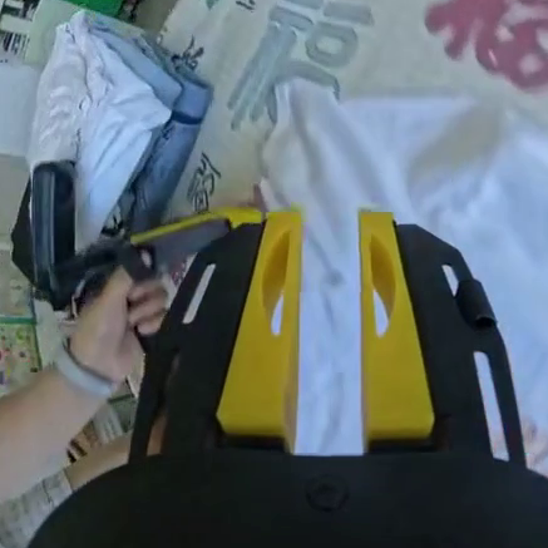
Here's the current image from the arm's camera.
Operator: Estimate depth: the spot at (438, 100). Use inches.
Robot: around 8 in
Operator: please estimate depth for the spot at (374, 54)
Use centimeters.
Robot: around 23 cm
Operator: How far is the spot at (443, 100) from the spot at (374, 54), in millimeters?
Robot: around 75 mm
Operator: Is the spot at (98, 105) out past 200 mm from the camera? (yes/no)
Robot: yes
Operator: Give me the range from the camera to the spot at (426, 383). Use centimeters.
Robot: around 7 cm
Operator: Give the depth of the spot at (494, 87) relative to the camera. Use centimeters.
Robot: around 17 cm
